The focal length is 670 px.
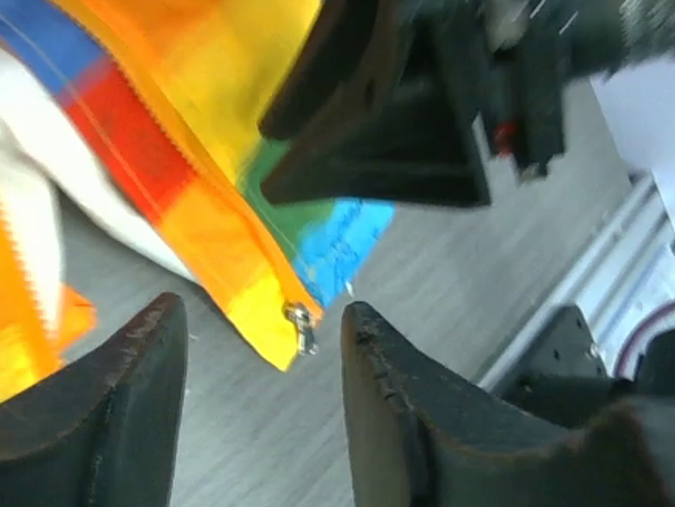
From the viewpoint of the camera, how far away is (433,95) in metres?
0.19

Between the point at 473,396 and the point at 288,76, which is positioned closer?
the point at 473,396

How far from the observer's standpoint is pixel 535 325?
0.47m

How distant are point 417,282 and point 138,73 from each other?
0.21 metres

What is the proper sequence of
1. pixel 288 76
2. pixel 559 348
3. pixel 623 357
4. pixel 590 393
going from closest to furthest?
pixel 288 76 < pixel 590 393 < pixel 559 348 < pixel 623 357

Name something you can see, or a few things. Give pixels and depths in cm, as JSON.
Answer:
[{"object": "small metal zipper slider", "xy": [298, 322], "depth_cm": 31.9}]

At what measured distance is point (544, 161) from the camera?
0.20 m

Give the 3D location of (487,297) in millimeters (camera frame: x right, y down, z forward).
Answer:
(94, 28, 439)

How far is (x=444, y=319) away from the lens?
40.7 cm

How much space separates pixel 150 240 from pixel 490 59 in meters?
0.15

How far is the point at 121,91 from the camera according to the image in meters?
0.23

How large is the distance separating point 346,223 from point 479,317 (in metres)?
0.14

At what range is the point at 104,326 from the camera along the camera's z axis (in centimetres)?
26.0

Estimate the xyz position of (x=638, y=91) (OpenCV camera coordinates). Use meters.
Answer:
(0.260, -0.141, 0.604)

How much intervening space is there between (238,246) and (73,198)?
7.7 cm

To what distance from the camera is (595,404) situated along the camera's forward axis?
0.39m

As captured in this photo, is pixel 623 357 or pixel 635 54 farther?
pixel 623 357

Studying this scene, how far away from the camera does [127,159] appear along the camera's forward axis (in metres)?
0.24
